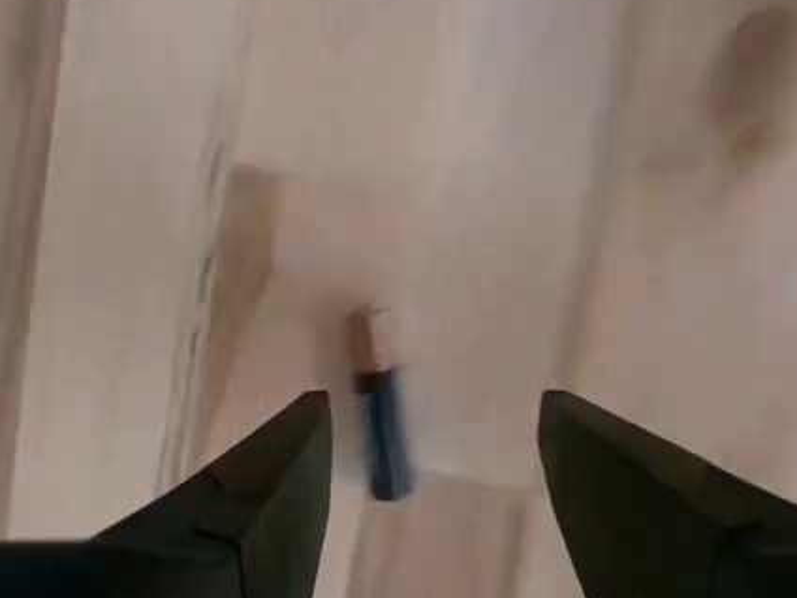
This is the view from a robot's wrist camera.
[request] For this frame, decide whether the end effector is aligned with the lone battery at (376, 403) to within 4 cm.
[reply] yes
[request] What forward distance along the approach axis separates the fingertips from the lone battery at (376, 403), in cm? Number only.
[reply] 3.5
